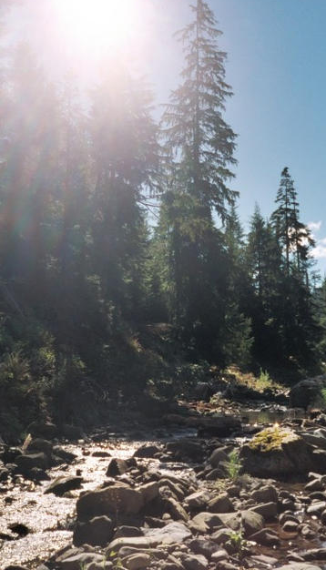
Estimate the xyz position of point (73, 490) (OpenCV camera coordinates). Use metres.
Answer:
(-1.41, 3.24, 7.88)

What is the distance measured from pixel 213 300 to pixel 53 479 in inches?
741

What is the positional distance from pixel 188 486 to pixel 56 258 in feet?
55.1

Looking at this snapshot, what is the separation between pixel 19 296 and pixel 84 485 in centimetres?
1366

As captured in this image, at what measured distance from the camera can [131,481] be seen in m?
8.26

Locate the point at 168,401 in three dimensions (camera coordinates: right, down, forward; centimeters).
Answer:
(17, 401, 1740)

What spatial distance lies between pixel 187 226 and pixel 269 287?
14654 mm

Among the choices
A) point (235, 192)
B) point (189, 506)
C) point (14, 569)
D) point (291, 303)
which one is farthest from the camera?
point (291, 303)

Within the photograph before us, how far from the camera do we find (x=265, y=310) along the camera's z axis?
36.8 m

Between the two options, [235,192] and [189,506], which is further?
[235,192]

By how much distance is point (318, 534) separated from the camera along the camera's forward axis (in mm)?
6038

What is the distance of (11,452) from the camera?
9469mm

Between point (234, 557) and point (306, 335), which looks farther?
point (306, 335)

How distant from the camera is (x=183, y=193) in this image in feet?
89.7

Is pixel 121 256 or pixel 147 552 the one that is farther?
pixel 121 256

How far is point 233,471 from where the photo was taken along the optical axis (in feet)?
27.9

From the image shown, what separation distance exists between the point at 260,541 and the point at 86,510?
217cm

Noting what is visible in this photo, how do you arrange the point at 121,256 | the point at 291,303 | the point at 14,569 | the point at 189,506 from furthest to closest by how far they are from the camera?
1. the point at 291,303
2. the point at 121,256
3. the point at 189,506
4. the point at 14,569

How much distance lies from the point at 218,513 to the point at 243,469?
2476 millimetres

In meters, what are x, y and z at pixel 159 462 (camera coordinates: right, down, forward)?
(-0.06, 3.61, 10.24)

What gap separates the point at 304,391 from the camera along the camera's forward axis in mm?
20732

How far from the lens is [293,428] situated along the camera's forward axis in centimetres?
1358

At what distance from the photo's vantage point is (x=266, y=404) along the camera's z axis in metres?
20.5
